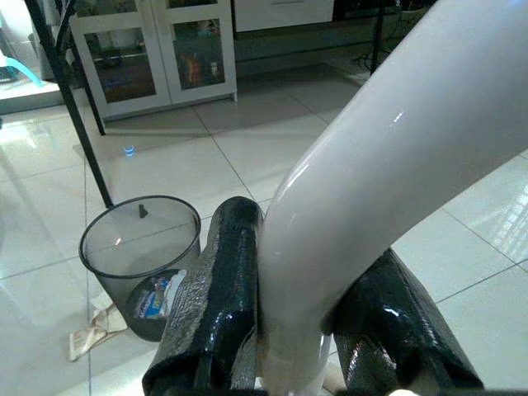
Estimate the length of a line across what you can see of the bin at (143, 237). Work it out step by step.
Physical size ≈ 24.8 cm
Endpoints: (114, 303), (163, 195)
Size in pixels = √((163 − 114)² + (303 − 195)²) = 119 px
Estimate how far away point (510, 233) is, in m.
0.918
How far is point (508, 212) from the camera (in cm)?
97.7
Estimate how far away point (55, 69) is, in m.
0.818
